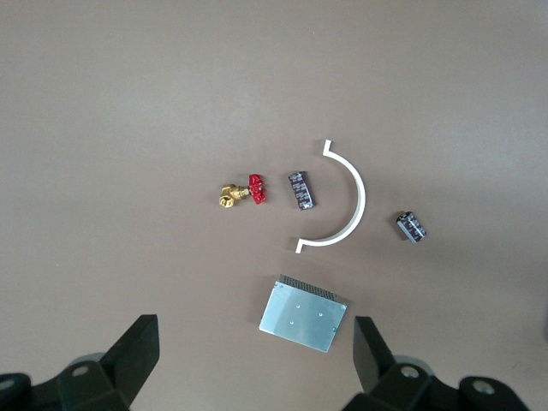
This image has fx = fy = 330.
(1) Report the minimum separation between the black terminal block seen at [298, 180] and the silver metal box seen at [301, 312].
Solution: 13 cm
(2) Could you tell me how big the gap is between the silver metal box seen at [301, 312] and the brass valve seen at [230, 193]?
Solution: 15 cm
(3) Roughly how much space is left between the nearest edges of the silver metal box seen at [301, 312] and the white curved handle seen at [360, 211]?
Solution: 6 cm
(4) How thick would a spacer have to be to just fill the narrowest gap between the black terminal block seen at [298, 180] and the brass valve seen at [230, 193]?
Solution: 7 cm
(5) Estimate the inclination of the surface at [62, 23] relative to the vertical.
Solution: 90 deg
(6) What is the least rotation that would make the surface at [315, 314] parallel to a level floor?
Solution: 1 deg
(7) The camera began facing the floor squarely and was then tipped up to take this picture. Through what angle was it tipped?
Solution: 10 deg
